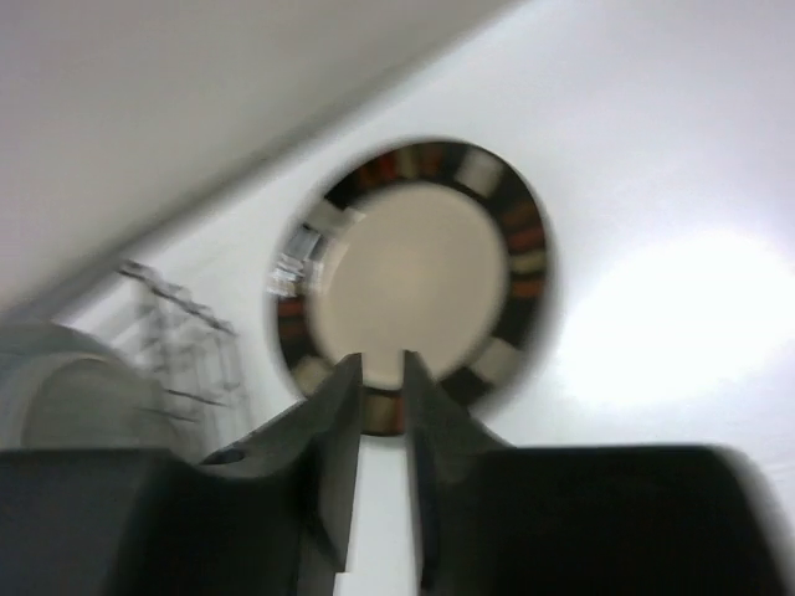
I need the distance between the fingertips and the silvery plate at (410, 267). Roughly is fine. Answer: 22 centimetres
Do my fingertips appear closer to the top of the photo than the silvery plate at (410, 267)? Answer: no
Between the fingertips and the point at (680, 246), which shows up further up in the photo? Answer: the point at (680, 246)
